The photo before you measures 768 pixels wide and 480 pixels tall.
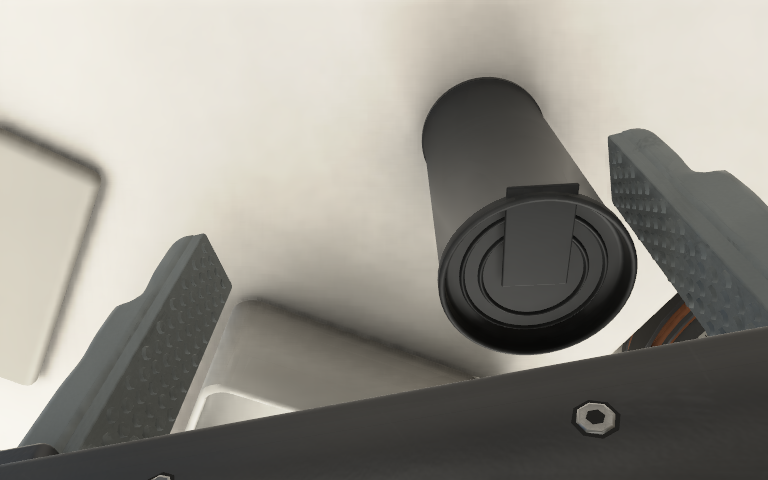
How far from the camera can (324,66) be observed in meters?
0.177

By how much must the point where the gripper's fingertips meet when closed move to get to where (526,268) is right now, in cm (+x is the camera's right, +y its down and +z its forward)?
(2.5, 1.2, -3.6)

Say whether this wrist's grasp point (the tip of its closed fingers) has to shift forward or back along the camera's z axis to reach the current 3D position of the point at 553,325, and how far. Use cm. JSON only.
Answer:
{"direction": "back", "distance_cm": 2.5}

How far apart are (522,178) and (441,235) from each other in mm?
22

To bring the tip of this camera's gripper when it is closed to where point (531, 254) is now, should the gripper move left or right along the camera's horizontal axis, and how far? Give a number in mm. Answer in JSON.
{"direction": "right", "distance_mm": 25}

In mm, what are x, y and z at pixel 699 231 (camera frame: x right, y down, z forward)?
(56, -2, 97)

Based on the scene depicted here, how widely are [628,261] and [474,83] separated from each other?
8.4cm

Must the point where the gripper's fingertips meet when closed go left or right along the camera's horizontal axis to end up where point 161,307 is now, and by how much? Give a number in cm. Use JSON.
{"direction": "left", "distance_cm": 5.7}

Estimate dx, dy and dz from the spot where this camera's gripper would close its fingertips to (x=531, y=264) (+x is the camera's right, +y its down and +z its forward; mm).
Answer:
(26, 12, -37)

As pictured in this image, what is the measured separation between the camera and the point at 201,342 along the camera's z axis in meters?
0.141

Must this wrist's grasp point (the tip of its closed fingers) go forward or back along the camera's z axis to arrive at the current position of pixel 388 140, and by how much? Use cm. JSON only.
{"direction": "forward", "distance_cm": 3.7}

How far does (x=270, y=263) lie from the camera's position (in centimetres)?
21.7

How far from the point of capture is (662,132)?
186mm

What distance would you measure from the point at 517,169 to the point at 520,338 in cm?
4.0

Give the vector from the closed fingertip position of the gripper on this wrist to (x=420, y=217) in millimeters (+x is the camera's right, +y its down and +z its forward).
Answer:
(8, -2, 53)

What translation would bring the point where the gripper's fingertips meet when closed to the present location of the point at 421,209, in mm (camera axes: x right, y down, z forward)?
(9, -5, 51)

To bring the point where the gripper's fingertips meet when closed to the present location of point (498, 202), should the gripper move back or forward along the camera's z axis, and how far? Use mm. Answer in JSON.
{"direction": "back", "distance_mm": 44}

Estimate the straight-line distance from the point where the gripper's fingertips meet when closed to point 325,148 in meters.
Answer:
0.053

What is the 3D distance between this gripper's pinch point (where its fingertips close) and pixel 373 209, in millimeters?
52

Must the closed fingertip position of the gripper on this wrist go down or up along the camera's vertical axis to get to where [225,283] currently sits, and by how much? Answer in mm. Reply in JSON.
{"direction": "down", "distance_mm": 19}
